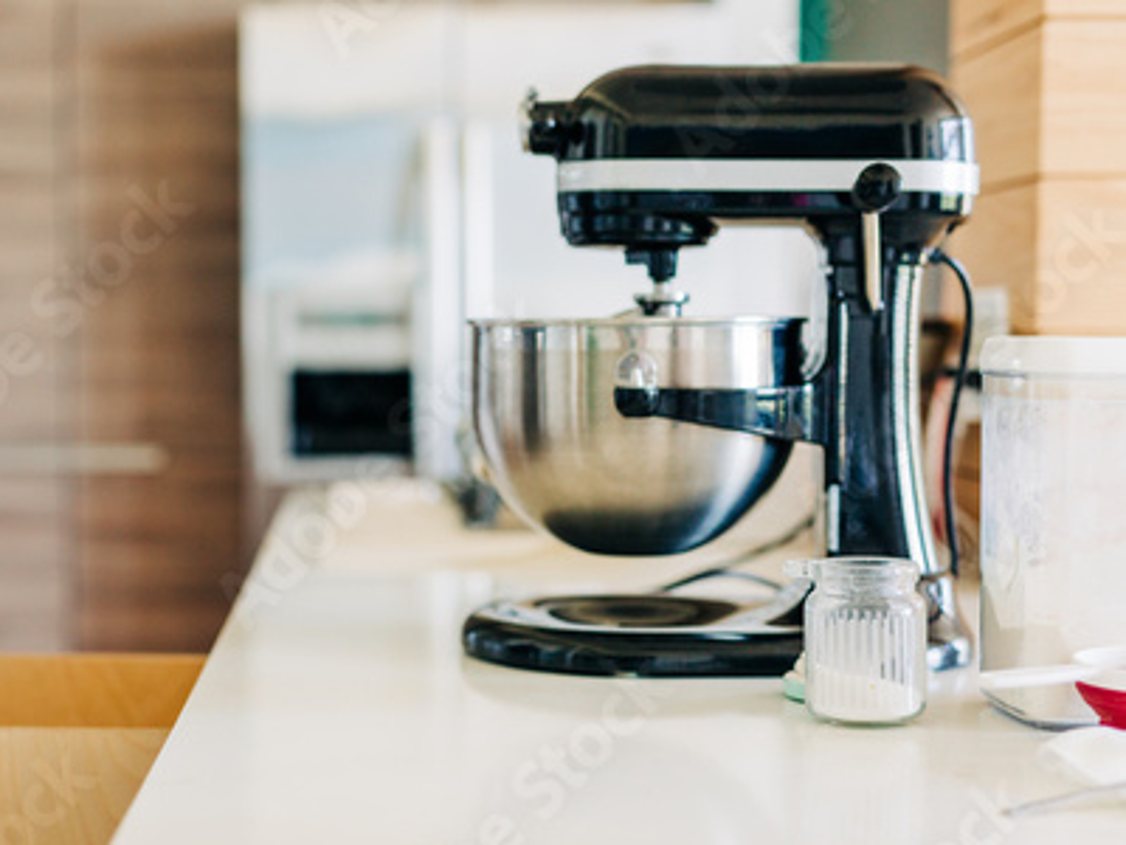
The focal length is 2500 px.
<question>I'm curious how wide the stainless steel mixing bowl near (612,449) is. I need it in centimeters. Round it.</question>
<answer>Probably around 22 centimeters.</answer>
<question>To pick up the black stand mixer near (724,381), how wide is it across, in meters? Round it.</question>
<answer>Something like 0.32 meters.</answer>
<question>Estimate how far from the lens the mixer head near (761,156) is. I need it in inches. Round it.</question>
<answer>About 69 inches from the camera.</answer>
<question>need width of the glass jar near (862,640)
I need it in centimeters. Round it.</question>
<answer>Around 8 centimeters across.</answer>
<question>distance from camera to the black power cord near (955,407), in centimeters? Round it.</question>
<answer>It's 179 centimeters away.</answer>
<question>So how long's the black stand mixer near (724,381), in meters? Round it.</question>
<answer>About 0.45 meters, I think.</answer>
